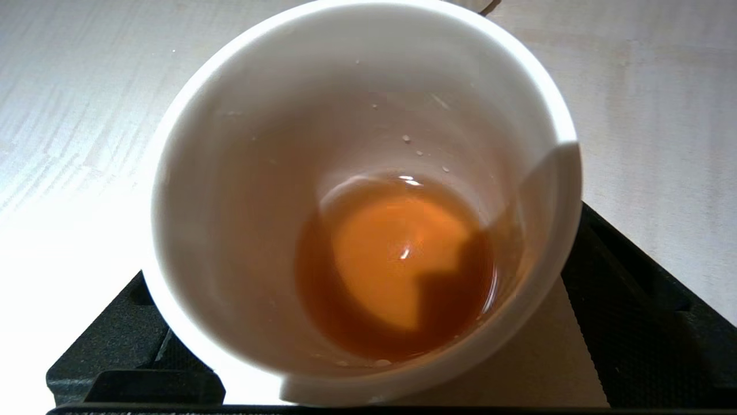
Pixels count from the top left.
> Determine whether point (614, 137) is located at a distance greater than 0.3 meters from the camera. Answer yes or no.
No.
> Determine whether point (679, 151) is located at a distance greater than 0.3 meters from the camera. Answer yes or no.
No.
> Determine whether point (538, 34) is located at a distance greater than 0.073 meters from the camera. Answer yes or no.
Yes.
> Determine whether point (702, 65) is located at a distance greater than 0.08 meters from the camera. Answer yes or no.
Yes.
